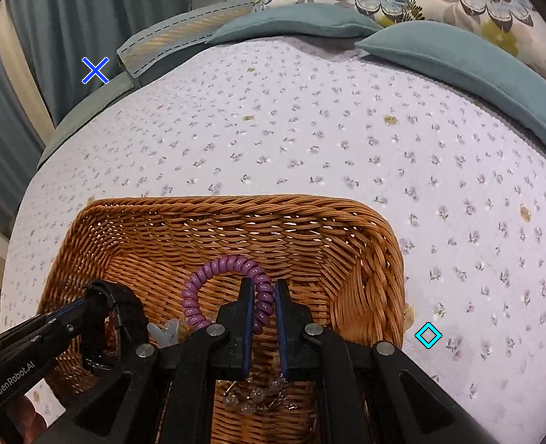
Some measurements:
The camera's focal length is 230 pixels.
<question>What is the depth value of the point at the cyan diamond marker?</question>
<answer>121 millimetres.</answer>
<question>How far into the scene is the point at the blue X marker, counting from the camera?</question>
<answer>1186 millimetres.</answer>
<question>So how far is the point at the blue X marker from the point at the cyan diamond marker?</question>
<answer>2356 millimetres.</answer>
